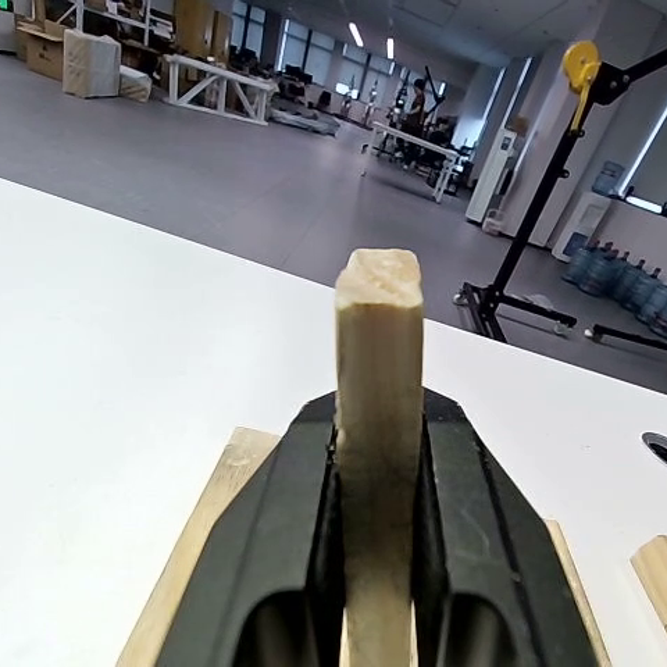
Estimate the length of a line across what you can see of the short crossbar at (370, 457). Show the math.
Actual span ≈ 1.3 cm
Opposite edges: (335, 457), (418, 457)
Span in pixels = 418 - 335 = 83 px
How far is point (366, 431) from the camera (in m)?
0.06
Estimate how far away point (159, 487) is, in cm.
19.1
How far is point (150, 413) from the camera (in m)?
0.23
